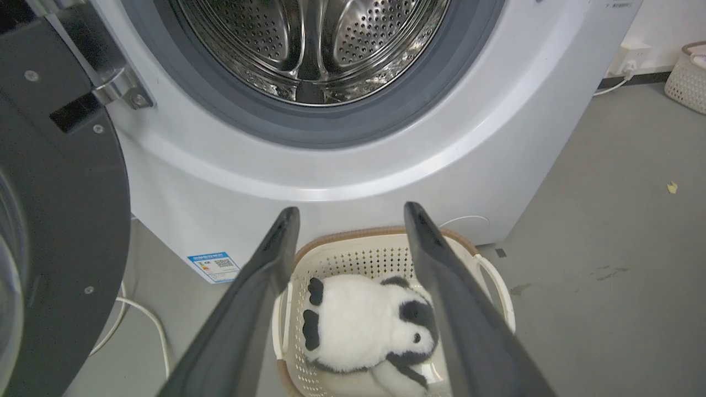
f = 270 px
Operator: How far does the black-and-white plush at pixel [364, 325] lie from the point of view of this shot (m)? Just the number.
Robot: 0.384
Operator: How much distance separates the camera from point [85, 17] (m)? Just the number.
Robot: 0.214
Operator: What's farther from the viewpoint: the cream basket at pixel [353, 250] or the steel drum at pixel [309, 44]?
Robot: steel drum
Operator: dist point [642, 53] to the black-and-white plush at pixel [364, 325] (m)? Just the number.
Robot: 1.227
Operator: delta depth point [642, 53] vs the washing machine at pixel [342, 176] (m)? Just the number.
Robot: 0.433
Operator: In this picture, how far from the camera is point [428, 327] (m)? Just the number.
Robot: 0.408
